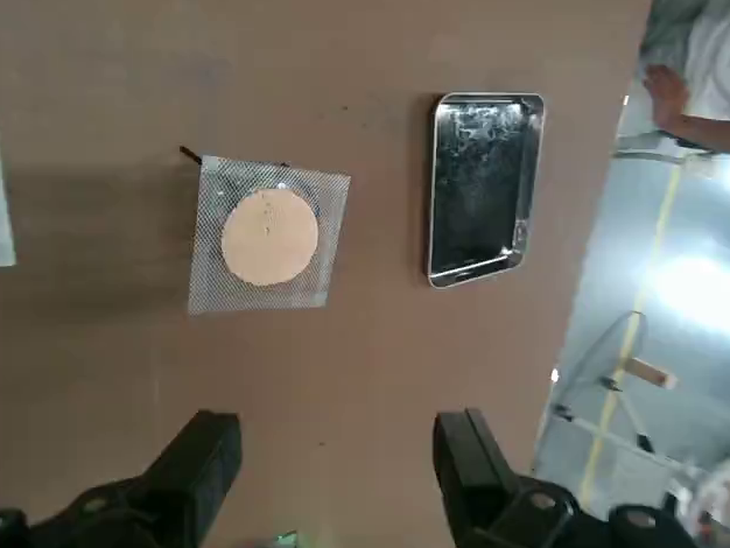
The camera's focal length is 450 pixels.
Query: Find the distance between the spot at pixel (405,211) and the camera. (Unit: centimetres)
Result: 60
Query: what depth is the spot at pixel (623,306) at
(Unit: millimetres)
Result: 2732
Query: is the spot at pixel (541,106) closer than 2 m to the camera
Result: yes
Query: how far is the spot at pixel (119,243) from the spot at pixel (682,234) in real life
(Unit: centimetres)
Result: 337
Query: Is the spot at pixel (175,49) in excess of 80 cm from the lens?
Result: no
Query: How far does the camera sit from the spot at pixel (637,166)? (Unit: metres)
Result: 2.39
